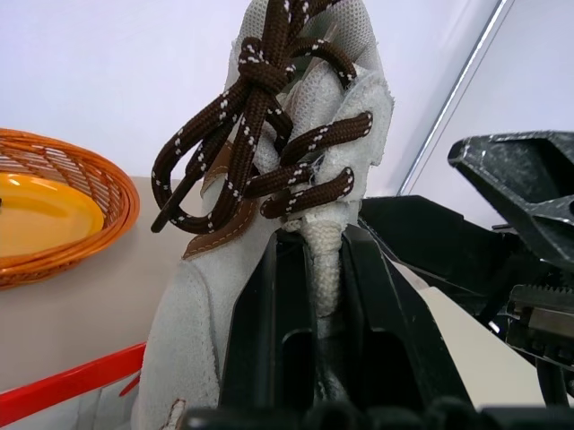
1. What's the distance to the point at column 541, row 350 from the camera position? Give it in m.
Approximately 0.105 metres.
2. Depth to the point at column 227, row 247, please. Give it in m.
Approximately 0.102 metres.
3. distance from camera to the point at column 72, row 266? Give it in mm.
Approximately 369 millimetres.
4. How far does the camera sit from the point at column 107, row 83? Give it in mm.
Approximately 627 millimetres.
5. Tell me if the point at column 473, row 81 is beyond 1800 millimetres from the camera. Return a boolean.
False
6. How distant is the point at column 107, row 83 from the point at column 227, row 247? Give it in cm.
Approximately 65.5 centimetres.
